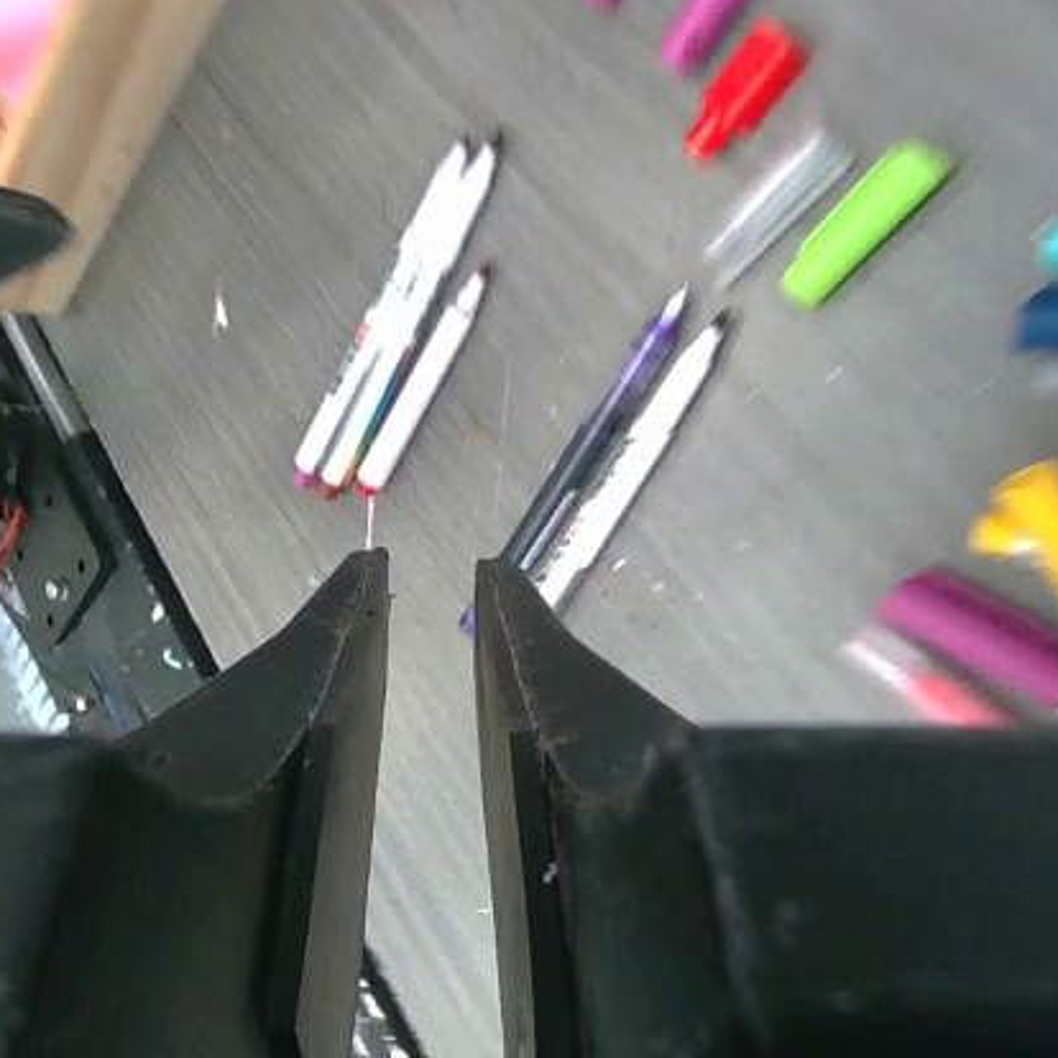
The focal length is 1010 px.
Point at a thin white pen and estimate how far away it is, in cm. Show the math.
Position in the image: (453, 328)
Edges: (363, 491), (490, 263)
Apparent size = √((490 - 363)² + (491 - 263)²) = 261 px
Actual size ≈ 8.6 cm
Distance = focal length · actual size / apparent size = 1010 · 8.6 / 261 = 33.3 cm
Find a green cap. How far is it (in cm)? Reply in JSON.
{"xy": [908, 175], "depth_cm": 21.8}
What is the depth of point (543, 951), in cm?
6.5
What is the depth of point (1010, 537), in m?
0.209
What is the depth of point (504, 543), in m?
0.306
